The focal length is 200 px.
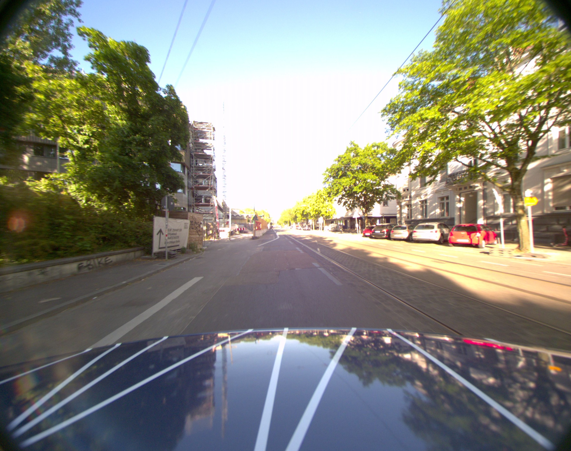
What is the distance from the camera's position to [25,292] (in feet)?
16.8

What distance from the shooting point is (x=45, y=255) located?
19.7ft

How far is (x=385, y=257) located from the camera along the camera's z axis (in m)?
10.2

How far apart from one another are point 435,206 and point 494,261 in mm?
14285

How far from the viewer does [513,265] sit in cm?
850

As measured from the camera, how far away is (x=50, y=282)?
18.7 feet

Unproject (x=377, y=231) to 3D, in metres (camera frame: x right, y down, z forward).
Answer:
(9.48, 0.36, 20.82)

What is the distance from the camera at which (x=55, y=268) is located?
5.81 metres

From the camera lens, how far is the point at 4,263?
17.2 ft

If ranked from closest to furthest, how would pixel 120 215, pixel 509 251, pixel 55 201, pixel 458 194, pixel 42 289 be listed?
pixel 42 289 → pixel 55 201 → pixel 120 215 → pixel 509 251 → pixel 458 194

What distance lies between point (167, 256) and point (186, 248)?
11.5ft

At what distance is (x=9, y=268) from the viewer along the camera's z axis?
18.0ft

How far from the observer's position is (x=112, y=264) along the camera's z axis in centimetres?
781

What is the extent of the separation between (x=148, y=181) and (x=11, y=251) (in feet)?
16.6

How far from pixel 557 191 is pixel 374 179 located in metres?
11.8

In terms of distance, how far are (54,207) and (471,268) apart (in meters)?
15.2

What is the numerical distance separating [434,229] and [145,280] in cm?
1802

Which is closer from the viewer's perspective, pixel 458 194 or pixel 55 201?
pixel 55 201

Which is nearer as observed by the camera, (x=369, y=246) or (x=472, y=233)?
(x=472, y=233)

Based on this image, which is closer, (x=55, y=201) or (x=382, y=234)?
(x=55, y=201)

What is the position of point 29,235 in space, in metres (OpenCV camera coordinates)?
(-8.03, 0.26, 6.27)

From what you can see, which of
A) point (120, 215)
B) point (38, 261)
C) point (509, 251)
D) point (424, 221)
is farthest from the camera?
point (424, 221)

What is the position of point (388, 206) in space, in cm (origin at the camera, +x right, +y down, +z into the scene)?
(2132, -451, 4203)
